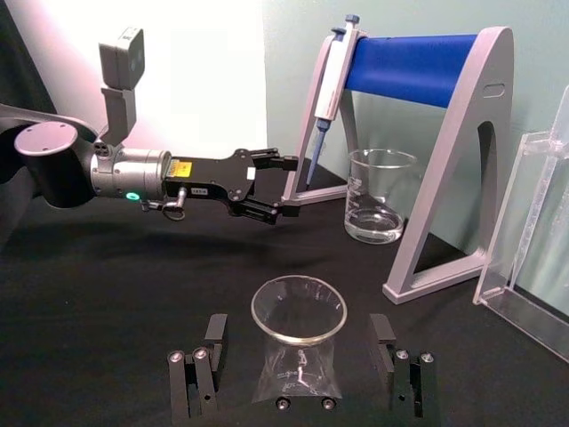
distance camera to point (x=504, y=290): 38.4cm
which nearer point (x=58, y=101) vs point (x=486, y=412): Point (x=486, y=412)
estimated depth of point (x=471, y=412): 27.1cm
